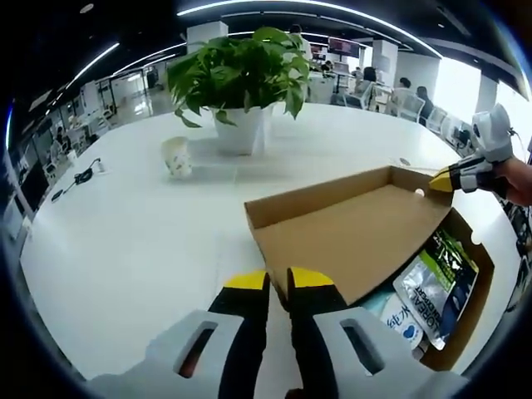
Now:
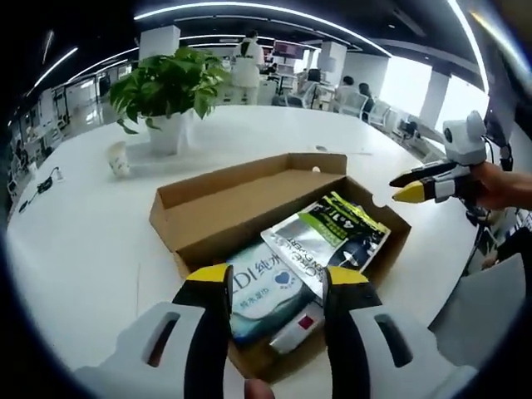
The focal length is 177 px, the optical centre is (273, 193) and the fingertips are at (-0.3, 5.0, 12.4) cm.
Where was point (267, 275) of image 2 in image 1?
[396, 331]
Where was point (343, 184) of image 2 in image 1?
[449, 217]
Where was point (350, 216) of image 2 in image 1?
[456, 256]
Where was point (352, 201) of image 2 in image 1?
[454, 237]
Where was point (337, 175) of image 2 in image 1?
[443, 206]
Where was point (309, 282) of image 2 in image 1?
[429, 333]
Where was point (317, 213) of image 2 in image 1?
[434, 253]
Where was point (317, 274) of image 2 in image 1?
[435, 323]
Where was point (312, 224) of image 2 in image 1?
[431, 268]
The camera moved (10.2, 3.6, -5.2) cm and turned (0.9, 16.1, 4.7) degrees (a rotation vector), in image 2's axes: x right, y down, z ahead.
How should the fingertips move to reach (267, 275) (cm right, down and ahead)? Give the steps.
Match in image 1: (396, 331)
Lens distortion: too large to triangulate
Depth ~ 17.4 cm
Right of the camera ~ -0.7 cm
Down from the camera ~ 8.8 cm
Offset = (right, down, depth) - fingertips = (-0.7, 8.8, 17.4) - (-0.3, 5.0, 12.4) = (-0.4, 3.8, 5.0) cm
Between the fingers? no
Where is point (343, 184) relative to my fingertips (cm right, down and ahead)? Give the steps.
Match in image 1: (449, 217)
Lens distortion: too large to triangulate
Depth ~ 30.1 cm
Right of the camera ~ 12.6 cm
Down from the camera ~ -1.6 cm
Offset = (right, down, depth) - fingertips = (12.6, -1.6, 30.1) - (-0.3, 5.0, 12.4) = (12.9, -6.6, 17.7) cm
Between the fingers? no
